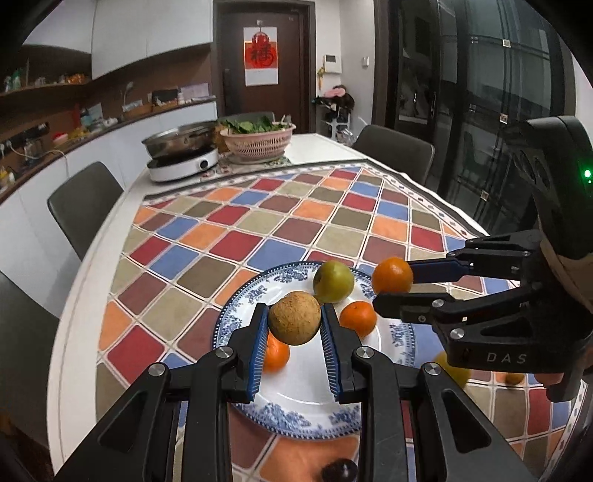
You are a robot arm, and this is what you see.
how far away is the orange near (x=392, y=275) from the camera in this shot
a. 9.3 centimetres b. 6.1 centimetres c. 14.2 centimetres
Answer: c. 14.2 centimetres
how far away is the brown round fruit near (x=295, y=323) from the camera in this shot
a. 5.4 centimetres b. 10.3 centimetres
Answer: b. 10.3 centimetres
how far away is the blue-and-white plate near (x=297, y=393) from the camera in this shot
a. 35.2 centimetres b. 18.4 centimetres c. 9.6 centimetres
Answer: b. 18.4 centimetres
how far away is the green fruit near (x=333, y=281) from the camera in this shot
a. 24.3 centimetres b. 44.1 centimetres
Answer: a. 24.3 centimetres
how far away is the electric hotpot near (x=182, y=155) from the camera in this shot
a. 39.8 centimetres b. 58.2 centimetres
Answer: b. 58.2 centimetres
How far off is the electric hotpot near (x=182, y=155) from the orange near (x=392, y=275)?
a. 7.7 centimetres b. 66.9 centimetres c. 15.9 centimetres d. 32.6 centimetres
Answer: b. 66.9 centimetres
